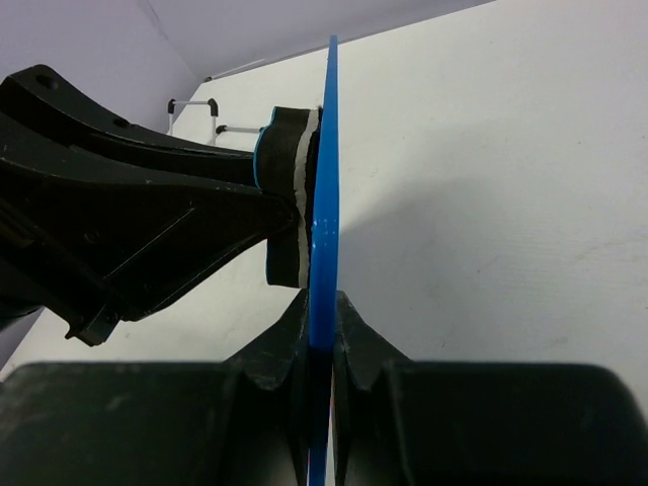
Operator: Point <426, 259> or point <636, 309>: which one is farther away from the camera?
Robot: point <426, 259>
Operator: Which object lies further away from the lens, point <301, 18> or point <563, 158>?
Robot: point <301, 18>
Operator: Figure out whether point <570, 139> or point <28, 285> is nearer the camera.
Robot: point <28, 285>
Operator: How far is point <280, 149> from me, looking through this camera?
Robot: 139 millimetres
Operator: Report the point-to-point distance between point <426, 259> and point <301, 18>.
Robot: 585 millimetres
